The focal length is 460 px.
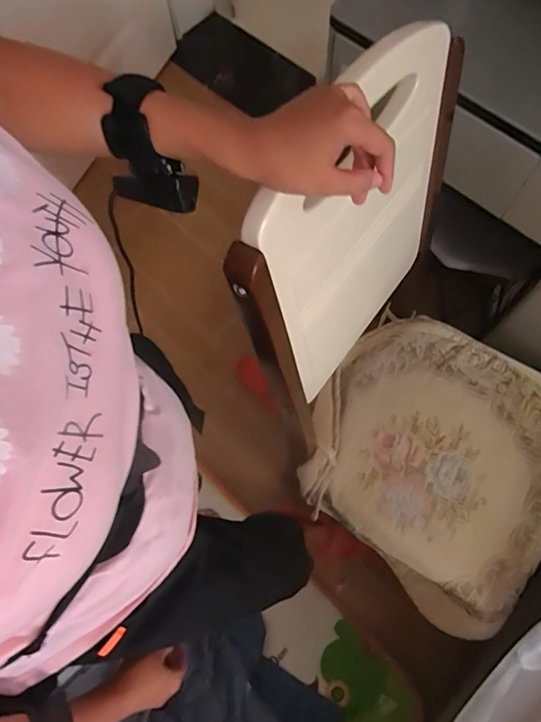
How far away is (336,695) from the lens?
100.5cm

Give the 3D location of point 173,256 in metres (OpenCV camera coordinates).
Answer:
(-0.309, -0.321, 1.485)

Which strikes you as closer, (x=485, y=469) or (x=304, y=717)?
(x=485, y=469)

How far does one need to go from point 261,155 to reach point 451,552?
690mm

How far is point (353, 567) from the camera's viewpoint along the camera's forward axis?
113.0 centimetres

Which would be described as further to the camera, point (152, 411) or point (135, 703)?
point (135, 703)

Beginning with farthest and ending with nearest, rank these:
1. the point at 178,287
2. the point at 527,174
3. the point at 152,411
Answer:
the point at 178,287 > the point at 527,174 > the point at 152,411

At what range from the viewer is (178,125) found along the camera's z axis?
0.347 meters

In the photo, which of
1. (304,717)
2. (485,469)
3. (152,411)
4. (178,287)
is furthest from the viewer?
(178,287)

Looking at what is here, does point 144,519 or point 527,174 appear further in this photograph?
point 527,174

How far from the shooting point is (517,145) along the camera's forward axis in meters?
0.653

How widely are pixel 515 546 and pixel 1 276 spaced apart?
2.685 ft

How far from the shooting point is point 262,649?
1038mm

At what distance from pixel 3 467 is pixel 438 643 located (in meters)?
1.157

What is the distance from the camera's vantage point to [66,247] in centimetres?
23.7

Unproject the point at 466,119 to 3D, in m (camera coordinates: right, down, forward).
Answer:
(0.287, -0.349, 0.684)

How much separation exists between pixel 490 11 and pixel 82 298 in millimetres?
922

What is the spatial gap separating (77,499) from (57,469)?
1.7 cm

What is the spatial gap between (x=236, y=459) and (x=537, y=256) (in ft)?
2.740

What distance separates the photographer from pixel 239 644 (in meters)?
1.045

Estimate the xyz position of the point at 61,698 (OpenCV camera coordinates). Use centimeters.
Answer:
(-17.7, 28.7, 37.8)

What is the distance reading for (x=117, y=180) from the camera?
1.351 feet

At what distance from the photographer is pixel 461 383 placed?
85.8 centimetres
